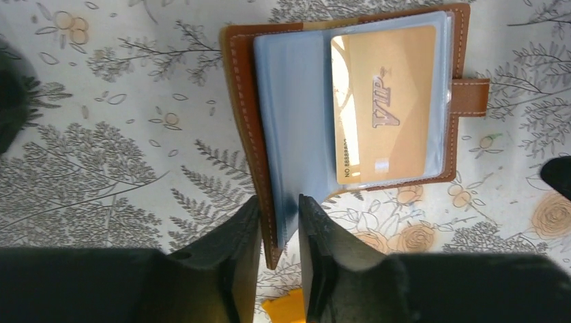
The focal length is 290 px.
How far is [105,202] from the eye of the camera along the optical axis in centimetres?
19.0

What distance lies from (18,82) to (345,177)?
7.12 inches

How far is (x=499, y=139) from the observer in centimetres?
18.8

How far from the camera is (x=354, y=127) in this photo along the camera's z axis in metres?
0.158

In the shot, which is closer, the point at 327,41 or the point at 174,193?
the point at 327,41

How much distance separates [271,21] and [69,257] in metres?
0.153

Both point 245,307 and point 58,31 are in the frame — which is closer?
point 245,307

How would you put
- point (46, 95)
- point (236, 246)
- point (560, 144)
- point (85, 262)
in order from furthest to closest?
point (560, 144)
point (46, 95)
point (236, 246)
point (85, 262)

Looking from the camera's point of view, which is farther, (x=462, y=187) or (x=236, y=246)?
(x=462, y=187)

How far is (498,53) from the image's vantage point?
0.557 feet

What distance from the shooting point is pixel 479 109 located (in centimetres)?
17.2

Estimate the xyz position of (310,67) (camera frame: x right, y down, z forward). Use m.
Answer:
(0.011, -0.042, 0.132)

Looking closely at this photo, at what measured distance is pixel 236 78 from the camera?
0.326 feet

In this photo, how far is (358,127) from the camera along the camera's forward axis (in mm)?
159

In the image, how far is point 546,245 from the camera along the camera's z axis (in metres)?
0.220

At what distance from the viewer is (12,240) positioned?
197 mm

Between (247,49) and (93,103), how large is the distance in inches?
4.70

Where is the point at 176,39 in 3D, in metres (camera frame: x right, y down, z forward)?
(-0.059, -0.066, 0.159)

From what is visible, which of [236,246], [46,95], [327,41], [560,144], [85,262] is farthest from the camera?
[560,144]

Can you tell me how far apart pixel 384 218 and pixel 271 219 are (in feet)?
0.365

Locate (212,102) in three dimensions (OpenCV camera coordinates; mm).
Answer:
(-43, -34, 172)

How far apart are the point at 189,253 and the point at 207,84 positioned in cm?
11.8

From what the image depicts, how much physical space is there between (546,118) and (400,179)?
0.104 metres
